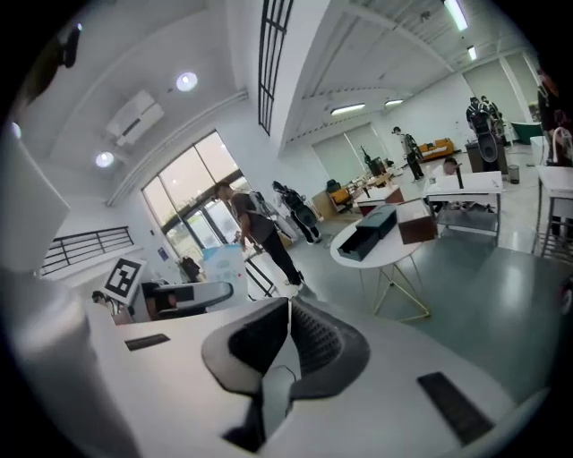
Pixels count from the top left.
**Question:** How much distance separates the camera from the point at x=255, y=122?
**Answer:** 3.88 m, roughly.

**Question:** i need the depth for the point at x=192, y=252
**Answer:** The point at x=192, y=252 sits about 4.35 m away.

**Question:** camera to the point at x=248, y=136 distance pls
**Answer:** Depth: 3.93 m.

**Question:** What's the distance from my viewpoint to the point at x=341, y=211?
**Answer:** Somewhere near 4.67 m.

**Question:** Is the point at x=279, y=146 nearer the camera than the point at x=298, y=161 is?
**Answer:** yes

**Question:** Depth estimate for the point at x=389, y=173, please.
**Answer:** Looks like 4.44 m.

**Question:** Report the point-to-point distance between the point at x=192, y=252 and the point at x=389, y=173.
**Answer:** ~8.13 m

**Question:** How far is the point at x=248, y=136 away from the point at x=341, y=211?
**Answer:** It comes to 4.19 m.

